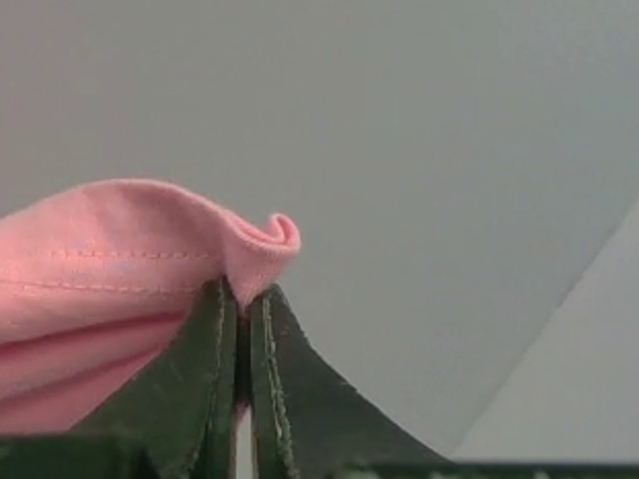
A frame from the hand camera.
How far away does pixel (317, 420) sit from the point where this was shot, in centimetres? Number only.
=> 8.6
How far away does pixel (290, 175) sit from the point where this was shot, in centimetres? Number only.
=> 38.6
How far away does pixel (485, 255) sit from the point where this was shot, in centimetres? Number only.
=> 47.9
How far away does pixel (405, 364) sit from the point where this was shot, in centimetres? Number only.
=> 51.4
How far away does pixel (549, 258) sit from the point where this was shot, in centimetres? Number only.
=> 50.7
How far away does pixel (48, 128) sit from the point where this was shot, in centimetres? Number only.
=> 32.7
